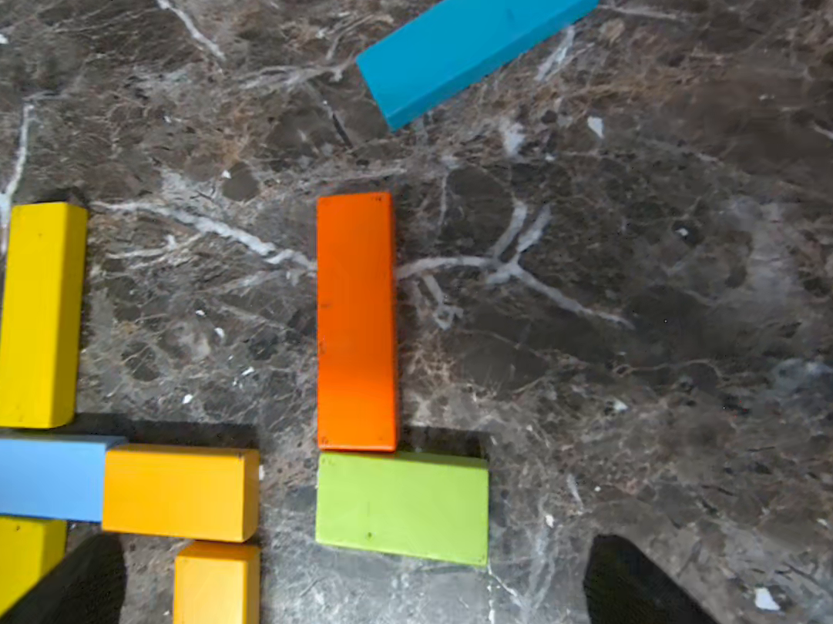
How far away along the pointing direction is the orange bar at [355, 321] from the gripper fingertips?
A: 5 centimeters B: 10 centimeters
B
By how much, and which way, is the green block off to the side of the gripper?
2 centimeters to the right.
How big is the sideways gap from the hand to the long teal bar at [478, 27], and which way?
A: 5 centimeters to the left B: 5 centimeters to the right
B
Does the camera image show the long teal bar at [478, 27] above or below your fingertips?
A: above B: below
A
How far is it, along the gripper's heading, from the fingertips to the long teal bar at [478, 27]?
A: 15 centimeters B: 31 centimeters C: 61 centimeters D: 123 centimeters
A
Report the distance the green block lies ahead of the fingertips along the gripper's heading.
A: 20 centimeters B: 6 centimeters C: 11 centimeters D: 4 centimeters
B
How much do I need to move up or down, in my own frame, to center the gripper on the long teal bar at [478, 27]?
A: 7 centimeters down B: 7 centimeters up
B
